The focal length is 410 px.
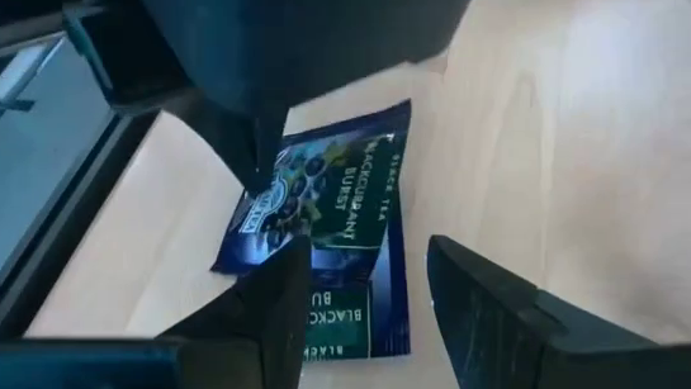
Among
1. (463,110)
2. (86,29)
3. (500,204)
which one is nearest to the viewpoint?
(86,29)

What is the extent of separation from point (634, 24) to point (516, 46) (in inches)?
1.81

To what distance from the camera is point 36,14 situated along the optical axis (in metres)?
0.086

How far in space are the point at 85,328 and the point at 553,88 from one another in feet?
0.665

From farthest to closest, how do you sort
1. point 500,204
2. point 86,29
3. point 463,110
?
point 463,110 > point 500,204 > point 86,29

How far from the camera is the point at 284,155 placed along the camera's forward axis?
0.170 metres

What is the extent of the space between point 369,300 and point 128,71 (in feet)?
0.292

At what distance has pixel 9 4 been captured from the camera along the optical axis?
83mm

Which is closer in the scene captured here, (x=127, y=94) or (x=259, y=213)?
(x=127, y=94)

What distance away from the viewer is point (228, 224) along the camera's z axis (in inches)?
6.36

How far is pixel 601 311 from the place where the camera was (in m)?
0.123

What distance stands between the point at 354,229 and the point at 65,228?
0.131 m

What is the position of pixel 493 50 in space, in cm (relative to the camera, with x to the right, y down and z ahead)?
(6.4, -6.2, 18.0)

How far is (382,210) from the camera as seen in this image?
0.143 meters

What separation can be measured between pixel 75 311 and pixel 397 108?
0.495 ft

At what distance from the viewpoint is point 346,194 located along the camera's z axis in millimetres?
151

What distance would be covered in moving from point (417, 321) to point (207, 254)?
83mm

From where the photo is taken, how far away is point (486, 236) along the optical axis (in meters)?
0.139

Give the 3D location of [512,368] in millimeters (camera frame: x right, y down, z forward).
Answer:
(27, 29, 69)

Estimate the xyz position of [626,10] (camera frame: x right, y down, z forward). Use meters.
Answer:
(0.118, -0.077, 0.177)

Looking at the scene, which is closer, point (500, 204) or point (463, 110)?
point (500, 204)

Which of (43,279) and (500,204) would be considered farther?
(43,279)

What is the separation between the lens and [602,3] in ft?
0.595
